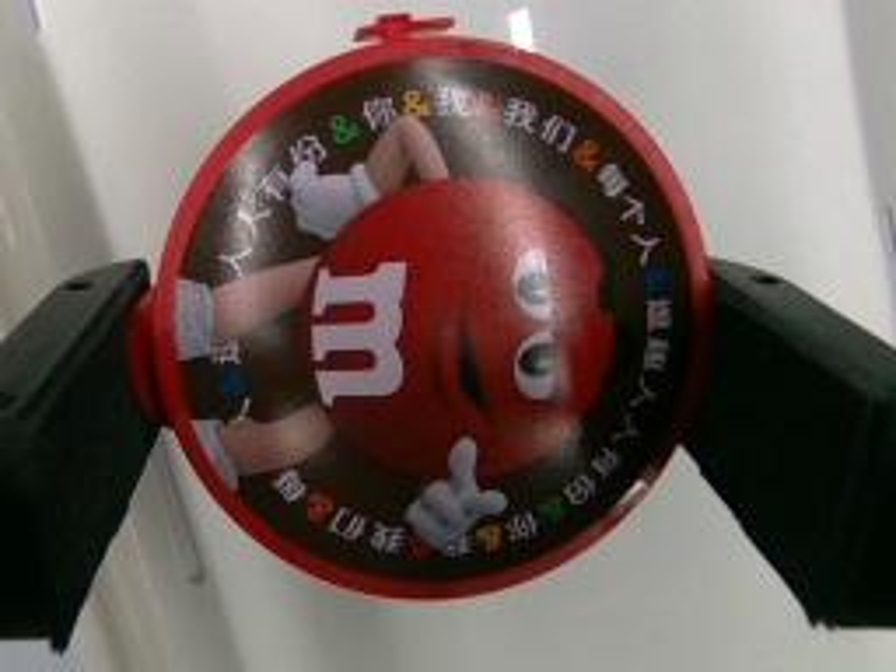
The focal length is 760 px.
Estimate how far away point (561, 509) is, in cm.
7.7
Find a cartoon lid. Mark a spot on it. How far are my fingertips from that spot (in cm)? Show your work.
Where the fingertips would meet: at (408, 310), depth ~ 11.2 cm
Cartoon lid: at (428, 323), depth ~ 7.4 cm
Forward = object depth - fingertip depth = 7.4 - 11.2 = -3.8 cm
Right of the fingertips ~ -0.1 cm
Down from the fingertips ~ -0.1 cm
Total distance = sqrt(forward**2 + right**2 + down**2) = sqrt((-3.8)**2 + (-0.1)**2 + (-0.1)**2) = 3.8 cm
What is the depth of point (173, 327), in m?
0.074
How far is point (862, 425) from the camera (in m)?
0.066
